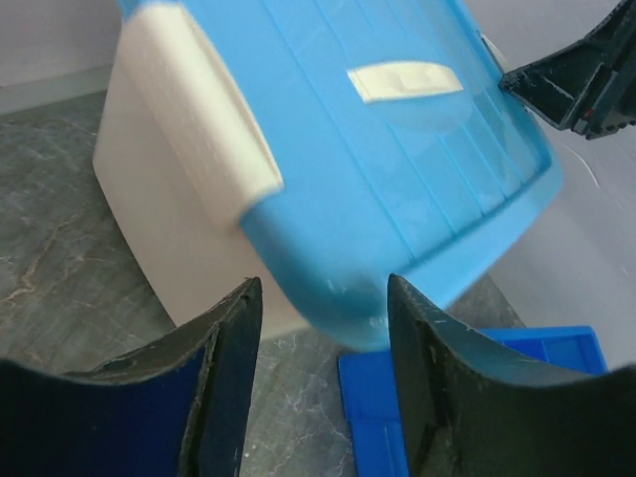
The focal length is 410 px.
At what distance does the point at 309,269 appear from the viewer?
154 mm

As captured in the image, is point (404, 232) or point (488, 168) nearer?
point (404, 232)

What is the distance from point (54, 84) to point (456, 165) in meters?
0.311

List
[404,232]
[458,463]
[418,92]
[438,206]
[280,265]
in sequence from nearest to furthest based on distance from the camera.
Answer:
[458,463] → [280,265] → [404,232] → [438,206] → [418,92]

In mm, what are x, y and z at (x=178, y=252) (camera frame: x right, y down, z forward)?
(-81, 8, 241)

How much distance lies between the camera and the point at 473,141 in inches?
10.98

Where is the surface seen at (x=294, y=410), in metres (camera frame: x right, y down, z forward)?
(-0.019, 0.138, 0.330)

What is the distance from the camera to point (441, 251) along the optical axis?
19.5 cm

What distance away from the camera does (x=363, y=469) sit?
0.330 m

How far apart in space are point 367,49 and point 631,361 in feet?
1.941

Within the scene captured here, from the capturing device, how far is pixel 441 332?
9.2cm

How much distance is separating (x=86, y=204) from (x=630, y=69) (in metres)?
0.388

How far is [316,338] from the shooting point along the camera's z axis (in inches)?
14.49

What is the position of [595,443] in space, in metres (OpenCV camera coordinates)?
(0.028, 0.020, 0.040)

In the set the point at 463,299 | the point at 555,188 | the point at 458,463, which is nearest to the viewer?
the point at 458,463

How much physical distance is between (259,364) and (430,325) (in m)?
0.254

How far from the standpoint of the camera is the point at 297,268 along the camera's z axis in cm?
15.4

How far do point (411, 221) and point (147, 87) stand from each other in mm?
127

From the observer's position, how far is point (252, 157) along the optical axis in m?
0.152

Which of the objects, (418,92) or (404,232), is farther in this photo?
(418,92)

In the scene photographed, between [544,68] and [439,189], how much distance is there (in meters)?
0.188

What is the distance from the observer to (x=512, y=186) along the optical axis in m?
0.285

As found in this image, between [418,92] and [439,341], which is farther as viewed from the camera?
[418,92]
